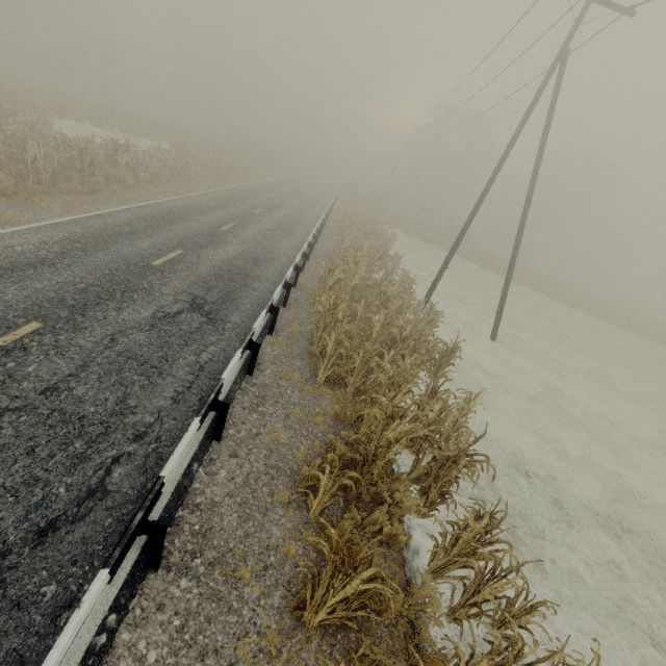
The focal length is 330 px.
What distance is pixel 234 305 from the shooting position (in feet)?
31.6

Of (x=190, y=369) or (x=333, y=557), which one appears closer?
(x=333, y=557)

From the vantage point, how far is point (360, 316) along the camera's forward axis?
34.7 ft

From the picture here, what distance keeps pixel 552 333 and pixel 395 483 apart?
75.7 feet

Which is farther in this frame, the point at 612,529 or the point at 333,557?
the point at 612,529

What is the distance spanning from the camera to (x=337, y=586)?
3.51 metres

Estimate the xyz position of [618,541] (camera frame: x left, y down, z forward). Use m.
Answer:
(-6.76, 4.94, 7.88)

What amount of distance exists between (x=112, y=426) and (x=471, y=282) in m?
30.9

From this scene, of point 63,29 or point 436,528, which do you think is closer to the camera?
point 436,528

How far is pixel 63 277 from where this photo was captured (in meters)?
7.85

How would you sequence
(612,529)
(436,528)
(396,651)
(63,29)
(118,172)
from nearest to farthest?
(396,651), (436,528), (612,529), (118,172), (63,29)

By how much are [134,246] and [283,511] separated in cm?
957

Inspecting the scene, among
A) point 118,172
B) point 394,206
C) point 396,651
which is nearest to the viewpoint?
point 396,651

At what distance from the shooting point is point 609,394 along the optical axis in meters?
16.6

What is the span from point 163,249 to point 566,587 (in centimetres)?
1351

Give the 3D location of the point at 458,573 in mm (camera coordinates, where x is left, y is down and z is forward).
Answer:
(-2151, 4132, 5711)

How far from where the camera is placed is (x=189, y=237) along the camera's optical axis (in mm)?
12875

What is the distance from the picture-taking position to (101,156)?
52.4ft
